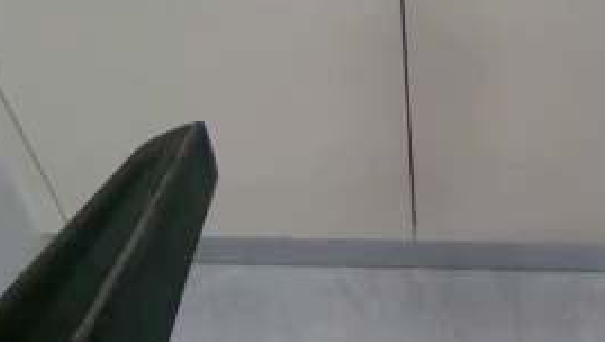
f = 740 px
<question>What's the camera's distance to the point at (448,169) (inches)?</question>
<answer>About 30.5 inches from the camera.</answer>
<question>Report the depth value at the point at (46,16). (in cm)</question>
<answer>I'd say 71.7 centimeters.</answer>
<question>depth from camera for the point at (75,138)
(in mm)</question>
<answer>821 millimeters or so.</answer>
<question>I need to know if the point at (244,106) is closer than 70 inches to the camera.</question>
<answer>Yes.</answer>
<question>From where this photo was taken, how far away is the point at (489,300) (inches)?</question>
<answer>It's about 36.1 inches away.</answer>
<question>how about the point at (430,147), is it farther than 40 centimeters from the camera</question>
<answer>Yes.</answer>
